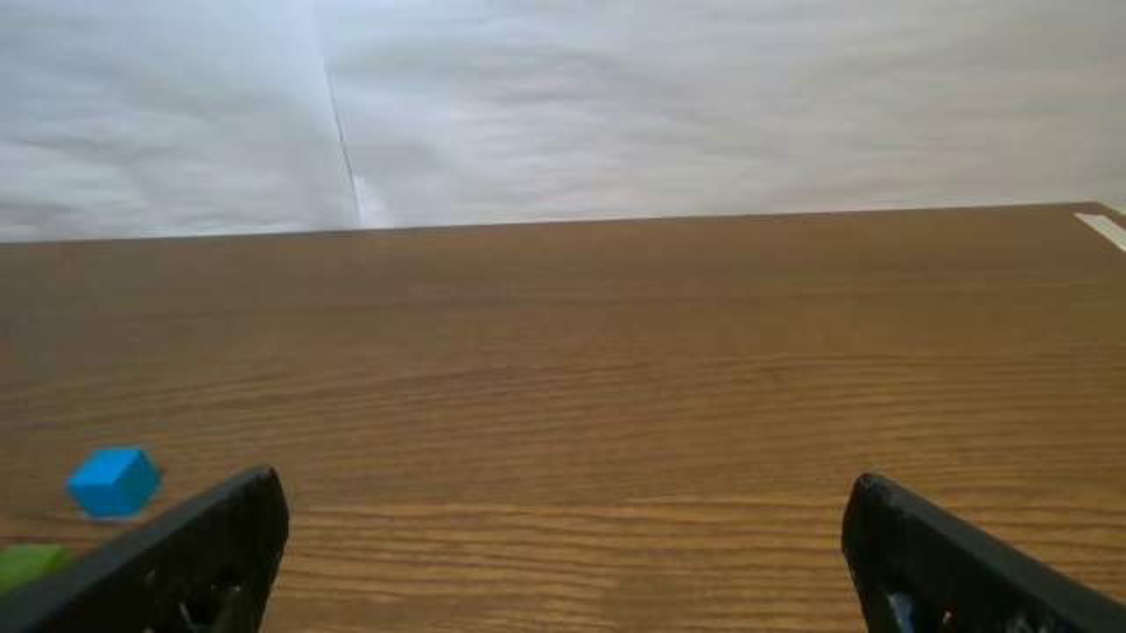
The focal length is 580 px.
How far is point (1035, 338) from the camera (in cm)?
41.5
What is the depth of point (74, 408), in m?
0.400
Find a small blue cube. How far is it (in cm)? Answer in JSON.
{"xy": [115, 482], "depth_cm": 30.7}
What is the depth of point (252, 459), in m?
0.351
